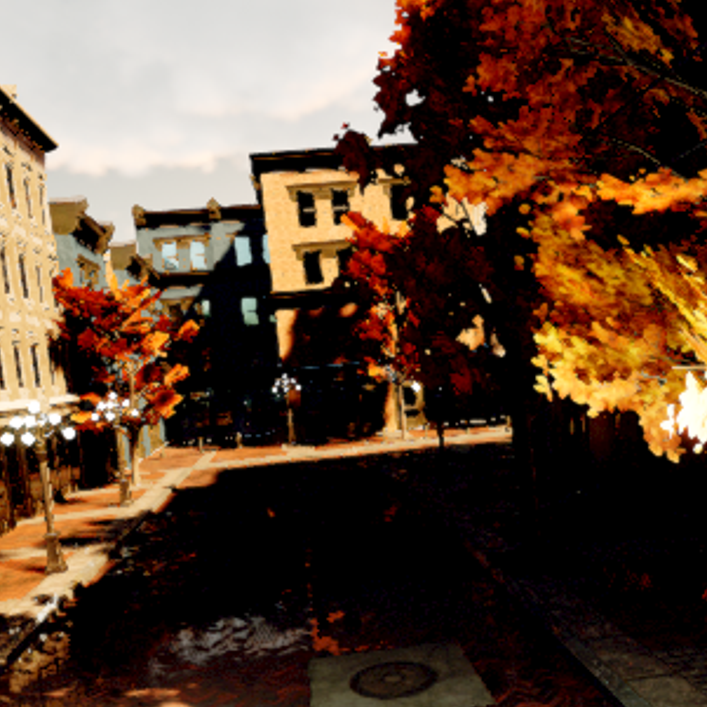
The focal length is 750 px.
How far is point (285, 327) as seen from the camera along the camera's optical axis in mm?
40027

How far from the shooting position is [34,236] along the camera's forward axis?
2775cm

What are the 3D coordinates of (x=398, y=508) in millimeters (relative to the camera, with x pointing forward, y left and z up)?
(19923, -1212, -4266)

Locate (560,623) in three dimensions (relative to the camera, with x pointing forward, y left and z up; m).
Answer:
(9.94, -2.85, -3.75)

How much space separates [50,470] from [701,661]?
23034 millimetres

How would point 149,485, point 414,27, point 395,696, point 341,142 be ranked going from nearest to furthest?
point 395,696 → point 414,27 → point 341,142 → point 149,485

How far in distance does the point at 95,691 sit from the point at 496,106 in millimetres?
9925

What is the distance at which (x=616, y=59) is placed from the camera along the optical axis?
21.5 ft

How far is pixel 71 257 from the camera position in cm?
3051

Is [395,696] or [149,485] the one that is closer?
[395,696]

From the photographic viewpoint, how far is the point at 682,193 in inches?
214

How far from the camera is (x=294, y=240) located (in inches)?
1593

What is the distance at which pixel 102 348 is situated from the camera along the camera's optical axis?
27305mm

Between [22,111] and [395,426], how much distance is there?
74.8 feet

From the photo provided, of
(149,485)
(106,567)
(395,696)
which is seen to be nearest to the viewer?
(395,696)

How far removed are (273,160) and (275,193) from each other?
5.36ft

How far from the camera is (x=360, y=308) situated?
40657mm

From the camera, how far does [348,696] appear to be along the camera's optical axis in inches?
340

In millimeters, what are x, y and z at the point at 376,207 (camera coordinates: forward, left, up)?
(41020, -1280, 7479)

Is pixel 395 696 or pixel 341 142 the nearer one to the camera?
pixel 395 696

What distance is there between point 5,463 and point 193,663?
1414 centimetres

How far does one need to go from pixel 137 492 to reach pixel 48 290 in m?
8.20
